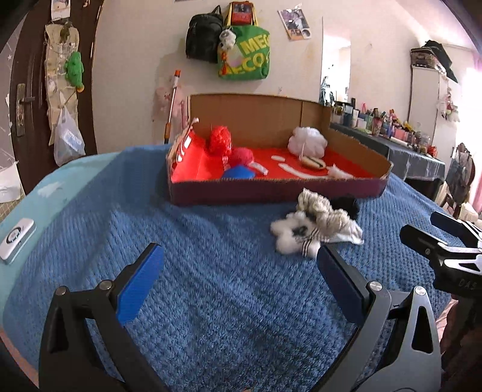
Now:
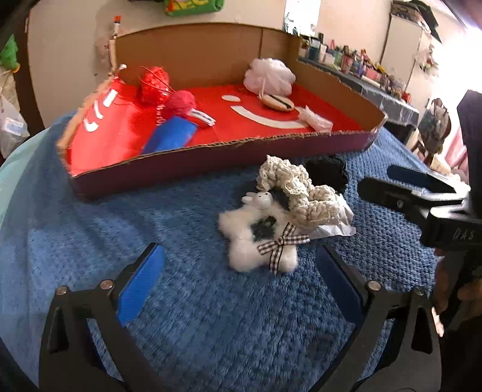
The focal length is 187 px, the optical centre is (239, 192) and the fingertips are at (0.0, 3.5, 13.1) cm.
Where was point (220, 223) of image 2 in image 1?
[271, 226]
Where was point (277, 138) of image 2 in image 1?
[310, 180]
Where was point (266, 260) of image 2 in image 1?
[299, 247]
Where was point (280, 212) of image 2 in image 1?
[310, 223]
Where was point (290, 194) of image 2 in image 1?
[316, 211]
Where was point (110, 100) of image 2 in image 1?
[187, 144]
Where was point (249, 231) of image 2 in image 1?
[289, 231]
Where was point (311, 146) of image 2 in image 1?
[333, 188]
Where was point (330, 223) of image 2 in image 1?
[343, 233]
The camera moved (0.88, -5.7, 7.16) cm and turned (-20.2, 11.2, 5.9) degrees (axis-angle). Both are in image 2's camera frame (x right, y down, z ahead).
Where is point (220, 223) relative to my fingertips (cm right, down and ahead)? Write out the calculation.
In image 1: (271, 226)
Lens distortion: small
Without the rotation = (271, 226) rotated by (20.2, -11.2, -5.9) degrees = (234, 158)
Parallax in y = 158 - 223 = -65 px
Pixels from centre = 158 - 192 = -34 px
Depth = (focal length * move down - pixels from centre * move ahead) / parallax = (187 * (-5.7) - (-34) * 7.16) / (-65) = (-1065.9 - (-243.44)) / (-65) = -822.46 / (-65) = 12.7 cm
Right of the camera = (x - centre x) * depth / focal length = (220 - 239) * 12.7 / 187 = -1.3 cm
Down from the camera = (y - centre y) * depth / focal length = (223 - 192) * 12.7 / 187 = 2.1 cm
From the fingertips = (right, down, depth) - fingertips = (-1.3, 2.1, 12.7) - (0.0, 3.5, 13.1) = (-1.3, -1.4, -0.4) cm
If I closed now, would that point be between the fingertips? maybe
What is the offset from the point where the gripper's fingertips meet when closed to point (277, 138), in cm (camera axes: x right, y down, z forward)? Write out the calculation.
In image 1: (310, 180)
Lens distortion: small
Without the rotation = (310, 180) rotated by (20.2, -11.2, -5.9) degrees = (270, 106)
Parallax in y = 106 - 138 = -32 px
Pixels from centre = 106 - 192 = -86 px
Depth = (focal length * move down - pixels from centre * move ahead) / parallax = (187 * (-5.7) - (-86) * 7.16) / (-32) = (-1065.9 - (-615.76)) / (-32) = -450.14 / (-32) = 14.1 cm
Right of the camera ≈ 3.1 cm
Down from the camera ≈ -4.3 cm
From the fingertips = (right, down, depth) - fingertips = (3.1, -4.3, 14.1) - (0.0, 3.5, 13.1) = (3.1, -7.8, 1.0) cm
If I closed now, would that point be between the fingertips? no
